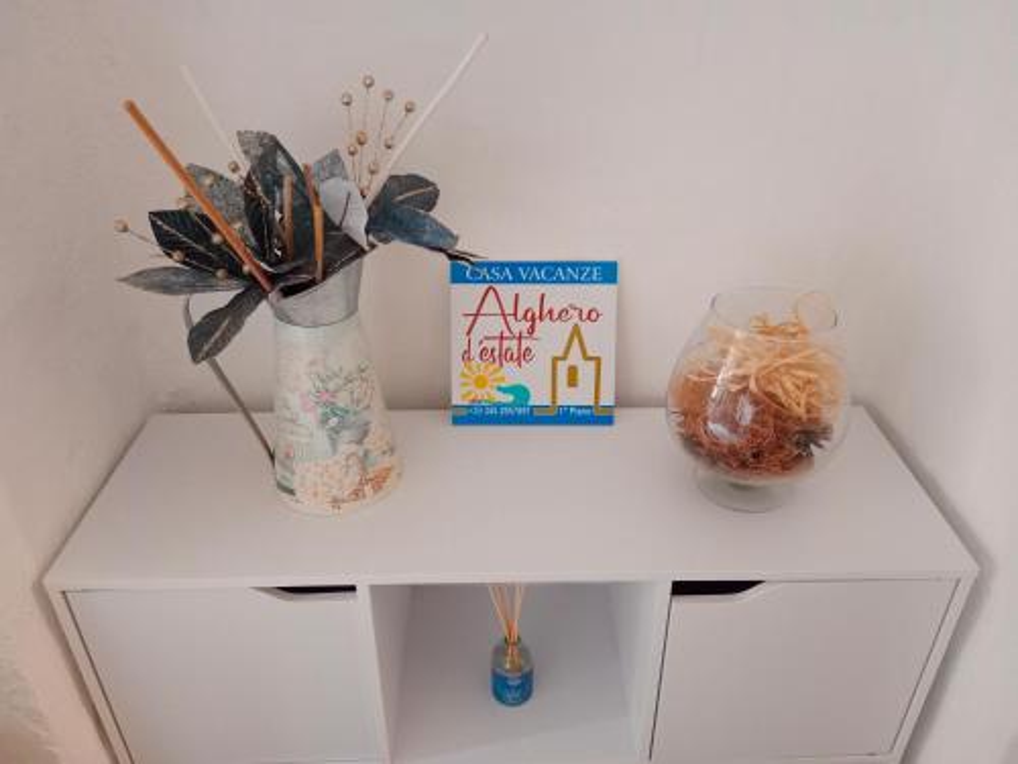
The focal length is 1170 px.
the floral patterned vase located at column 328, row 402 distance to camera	1.26 meters
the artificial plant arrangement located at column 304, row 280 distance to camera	1.17 meters
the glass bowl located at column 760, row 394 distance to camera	1.24 meters
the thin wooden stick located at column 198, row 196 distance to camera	1.09 meters
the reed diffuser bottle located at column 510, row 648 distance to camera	1.54 meters
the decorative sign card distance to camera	1.47 meters
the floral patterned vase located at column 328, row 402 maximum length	0.25 meters
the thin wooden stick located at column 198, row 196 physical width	0.01 meters
